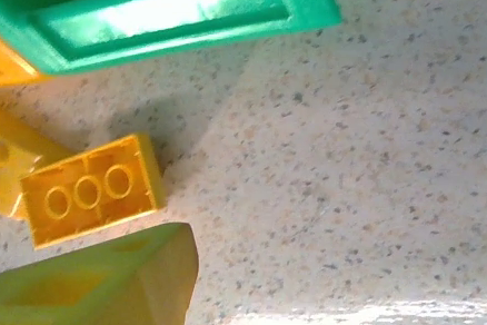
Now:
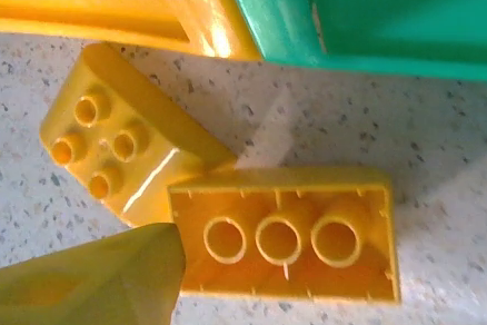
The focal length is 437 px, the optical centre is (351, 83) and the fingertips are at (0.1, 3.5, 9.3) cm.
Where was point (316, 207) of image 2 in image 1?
[106, 164]
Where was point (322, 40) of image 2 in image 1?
[61, 52]
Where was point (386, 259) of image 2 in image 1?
[147, 184]
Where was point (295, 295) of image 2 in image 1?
[100, 225]
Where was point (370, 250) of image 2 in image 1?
[136, 181]
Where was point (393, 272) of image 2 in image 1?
[148, 189]
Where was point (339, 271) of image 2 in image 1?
[125, 201]
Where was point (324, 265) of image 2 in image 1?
[114, 199]
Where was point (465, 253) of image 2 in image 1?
[223, 181]
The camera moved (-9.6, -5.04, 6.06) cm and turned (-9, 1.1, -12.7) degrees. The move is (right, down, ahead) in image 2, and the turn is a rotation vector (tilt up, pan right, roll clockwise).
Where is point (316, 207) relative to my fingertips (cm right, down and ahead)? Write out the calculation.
In image 1: (106, 164)
Lens distortion: small
With the camera's turn undone = (106, 164) rotated by (9, -1.1, 12.7) degrees = (92, 39)
Parallax in x = 92 - 316 = -224 px
Pixels from centre = 92 - 351 = -259 px
Depth = (focal length · move right - pixels from centre · move ahead) / parallax = (437 · (-9.6) - (-259) · 6.06) / (-224) = (-4195.2 - (-1569.54)) / (-224) = -2625.66 / (-224) = 11.7 cm
Right of the camera = (x - centre x) · depth / focal length = (316 - 351) · 11.7 / 437 = -0.9 cm
Down from the camera = (y - centre y) · depth / focal length = (207 - 83) · 11.7 / 437 = 3.3 cm
From the fingertips = (right, down, depth) - fingertips = (-0.9, 3.3, 11.7) - (0.1, 3.5, 9.3) = (-1.0, -0.2, 2.4) cm
Between the fingers? no
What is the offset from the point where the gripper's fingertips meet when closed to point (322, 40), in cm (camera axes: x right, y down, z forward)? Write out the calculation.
In image 1: (61, 52)
Lens distortion: small
With the camera's turn undone = (61, 52) rotated by (9, -1.1, 12.7) degrees = (60, -87)
Parallax in x = 60 - 322 = -262 px
Pixels from centre = 60 - 351 = -291 px
Depth = (focal length · move right - pixels from centre · move ahead) / parallax = (437 · (-9.6) - (-291) · 6.06) / (-262) = (-4195.2 - (-1763.46)) / (-262) = -2431.74 / (-262) = 9.3 cm
Right of the camera = (x - centre x) · depth / focal length = (322 - 351) · 9.3 / 437 = -0.6 cm
Down from the camera = (y - centre y) · depth / focal length = (40 - 83) · 9.3 / 437 = -0.9 cm
From the fingertips = (right, down, depth) - fingertips = (-0.6, -0.9, 9.3) - (0.1, 3.5, 9.3) = (-0.7, -4.4, 0.0) cm
Between the fingers? no
